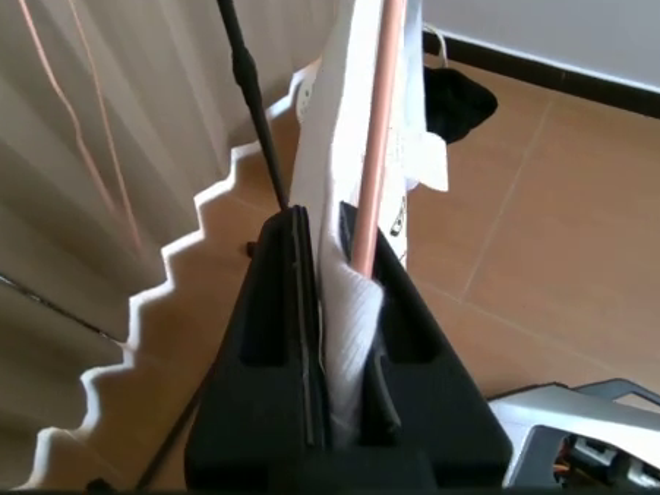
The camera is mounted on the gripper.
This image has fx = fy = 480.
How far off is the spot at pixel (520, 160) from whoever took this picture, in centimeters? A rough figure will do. 152 cm
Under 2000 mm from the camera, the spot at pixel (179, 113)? Yes
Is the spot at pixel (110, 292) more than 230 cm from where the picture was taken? No
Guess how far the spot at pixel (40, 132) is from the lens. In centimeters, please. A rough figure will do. 79 cm
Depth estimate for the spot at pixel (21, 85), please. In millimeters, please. 723 mm
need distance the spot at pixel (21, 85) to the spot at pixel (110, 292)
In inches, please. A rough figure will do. 24 in
